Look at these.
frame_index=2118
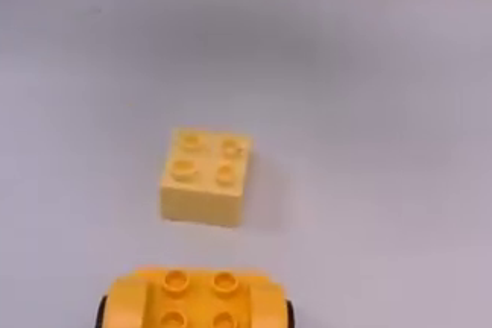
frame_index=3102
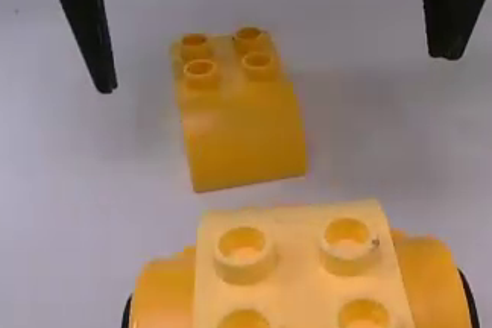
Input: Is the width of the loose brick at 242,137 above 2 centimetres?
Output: yes
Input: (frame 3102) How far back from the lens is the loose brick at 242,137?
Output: 15.9 centimetres
